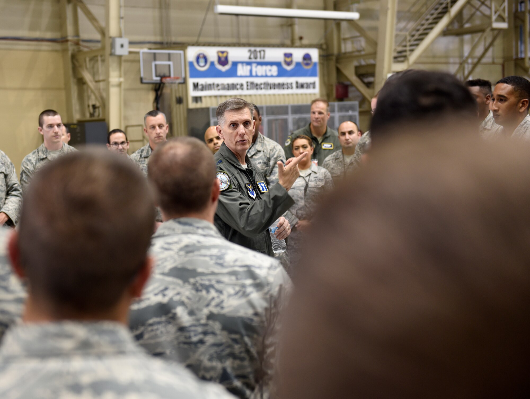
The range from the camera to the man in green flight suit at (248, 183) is 409 centimetres.
